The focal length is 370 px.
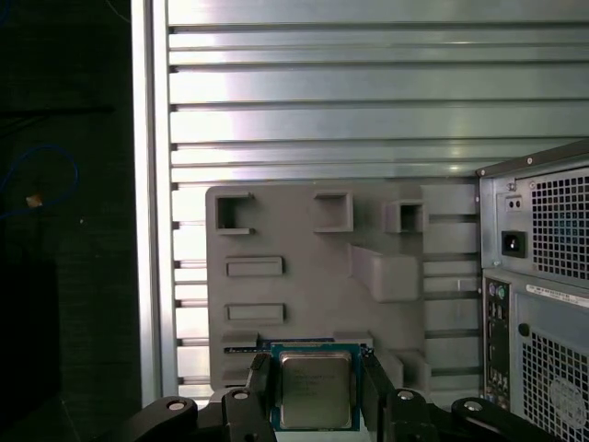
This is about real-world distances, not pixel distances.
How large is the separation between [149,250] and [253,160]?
0.456ft

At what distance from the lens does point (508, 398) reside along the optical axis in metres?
0.327

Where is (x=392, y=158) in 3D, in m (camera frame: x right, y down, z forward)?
(0.100, -0.068, 0.374)

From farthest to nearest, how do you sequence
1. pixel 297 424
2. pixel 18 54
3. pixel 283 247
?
pixel 18 54, pixel 283 247, pixel 297 424

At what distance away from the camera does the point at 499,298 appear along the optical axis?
0.340m

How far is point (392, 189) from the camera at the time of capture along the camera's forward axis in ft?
1.206

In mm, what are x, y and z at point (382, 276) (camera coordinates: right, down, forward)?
(55, 32, 227)

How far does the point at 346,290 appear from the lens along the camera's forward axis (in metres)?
0.366

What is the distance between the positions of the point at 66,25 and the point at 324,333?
138.0 cm

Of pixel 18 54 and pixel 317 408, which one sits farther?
pixel 18 54

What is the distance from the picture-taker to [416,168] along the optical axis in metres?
0.374

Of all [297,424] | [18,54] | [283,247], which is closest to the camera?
[297,424]

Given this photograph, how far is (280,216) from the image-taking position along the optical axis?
0.365 metres

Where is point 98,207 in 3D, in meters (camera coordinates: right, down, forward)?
(-0.656, -0.059, 1.206)

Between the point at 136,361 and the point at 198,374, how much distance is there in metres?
0.984

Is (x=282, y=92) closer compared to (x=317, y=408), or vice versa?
(x=317, y=408)

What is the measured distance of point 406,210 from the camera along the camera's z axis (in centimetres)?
35.2

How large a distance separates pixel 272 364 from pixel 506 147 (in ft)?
1.158

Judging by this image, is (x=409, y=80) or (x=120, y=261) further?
(x=120, y=261)

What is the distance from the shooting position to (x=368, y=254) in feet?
0.862

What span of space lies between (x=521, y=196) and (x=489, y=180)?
45 millimetres

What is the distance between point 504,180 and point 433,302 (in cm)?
13.9

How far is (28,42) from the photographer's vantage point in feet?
3.918
